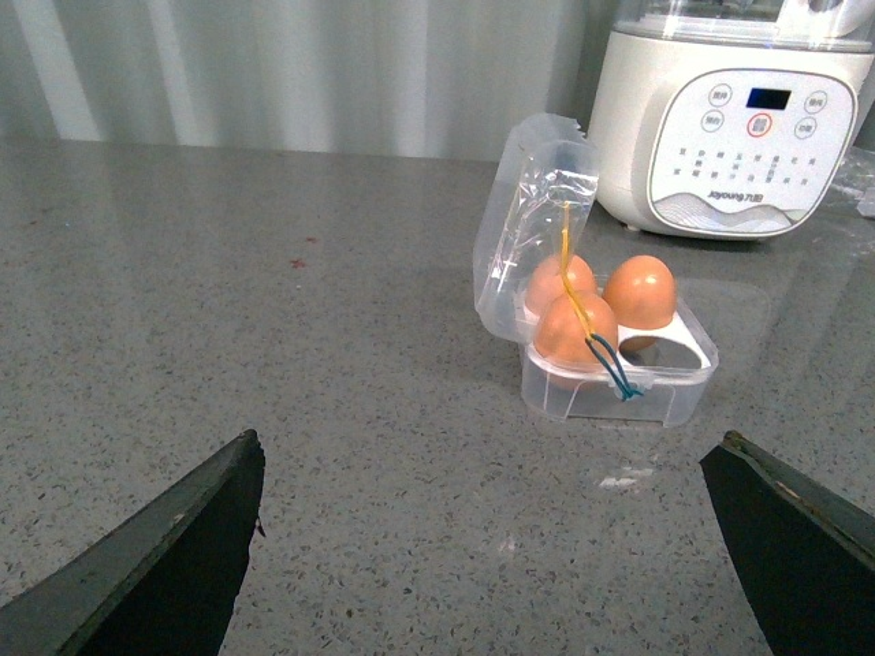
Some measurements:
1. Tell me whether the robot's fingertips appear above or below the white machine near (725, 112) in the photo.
below
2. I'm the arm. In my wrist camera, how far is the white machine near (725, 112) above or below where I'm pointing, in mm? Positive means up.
10
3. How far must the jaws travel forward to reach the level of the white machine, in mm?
372
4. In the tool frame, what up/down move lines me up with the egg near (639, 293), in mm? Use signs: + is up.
-59
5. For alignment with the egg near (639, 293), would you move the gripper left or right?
right
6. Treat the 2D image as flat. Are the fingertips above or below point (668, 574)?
above
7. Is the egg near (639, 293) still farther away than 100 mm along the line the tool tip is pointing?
yes
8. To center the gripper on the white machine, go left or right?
right
